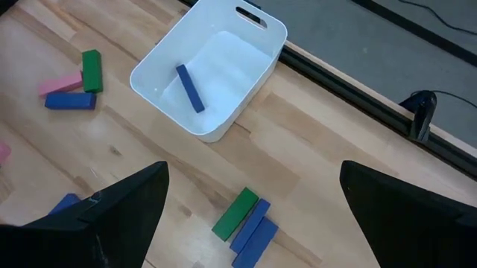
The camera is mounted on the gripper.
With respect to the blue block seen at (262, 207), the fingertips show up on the left side of the frame.
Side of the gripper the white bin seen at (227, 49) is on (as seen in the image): left
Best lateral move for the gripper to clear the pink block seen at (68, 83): right.
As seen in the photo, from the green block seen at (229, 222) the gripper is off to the right.
